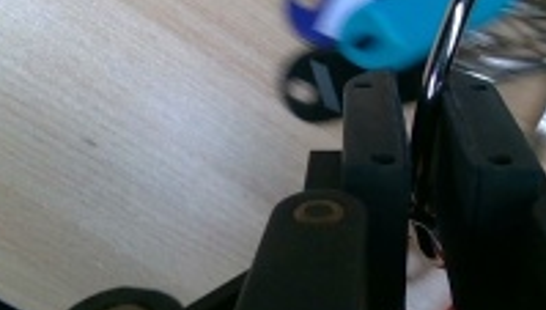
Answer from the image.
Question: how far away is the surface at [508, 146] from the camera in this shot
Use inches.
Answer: around 3.1 inches

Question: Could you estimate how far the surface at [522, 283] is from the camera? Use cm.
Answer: around 7.5 centimeters

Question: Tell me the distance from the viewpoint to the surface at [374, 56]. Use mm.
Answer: around 154 millimeters

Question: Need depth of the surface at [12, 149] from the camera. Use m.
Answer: around 0.176 meters

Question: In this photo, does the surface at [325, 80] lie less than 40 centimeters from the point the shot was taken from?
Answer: yes

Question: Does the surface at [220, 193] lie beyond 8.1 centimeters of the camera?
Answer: yes

